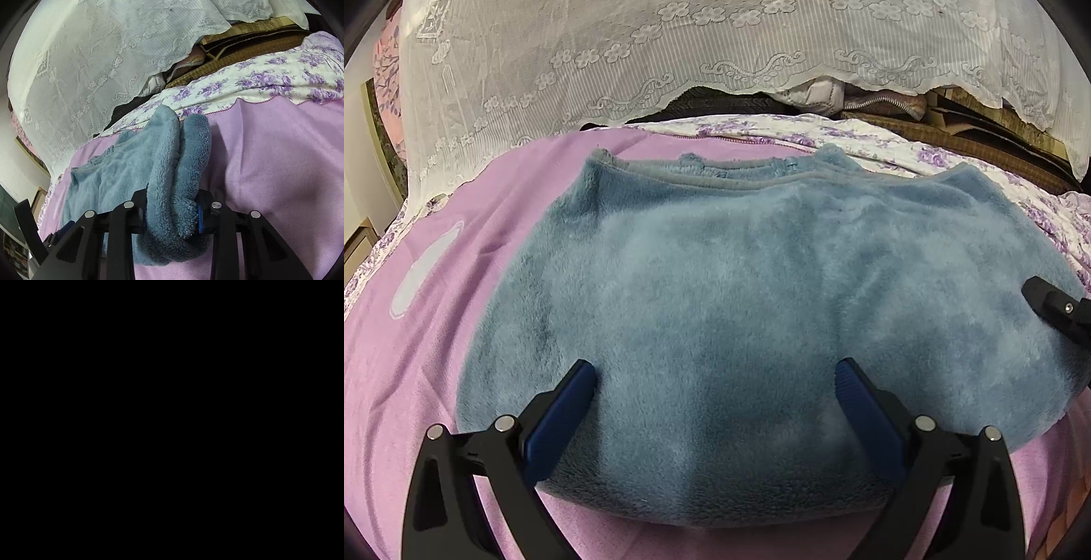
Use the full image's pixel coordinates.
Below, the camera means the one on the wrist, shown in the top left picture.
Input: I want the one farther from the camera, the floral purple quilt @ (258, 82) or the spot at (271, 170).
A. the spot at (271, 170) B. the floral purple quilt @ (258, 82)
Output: B
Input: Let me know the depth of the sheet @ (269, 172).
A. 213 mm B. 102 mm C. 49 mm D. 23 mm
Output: B
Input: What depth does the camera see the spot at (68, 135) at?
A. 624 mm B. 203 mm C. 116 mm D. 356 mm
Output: A
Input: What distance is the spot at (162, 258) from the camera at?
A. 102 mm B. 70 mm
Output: B
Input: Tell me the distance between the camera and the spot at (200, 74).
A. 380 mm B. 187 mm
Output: A
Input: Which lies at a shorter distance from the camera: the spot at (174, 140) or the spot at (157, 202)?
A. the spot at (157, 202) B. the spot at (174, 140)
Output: A
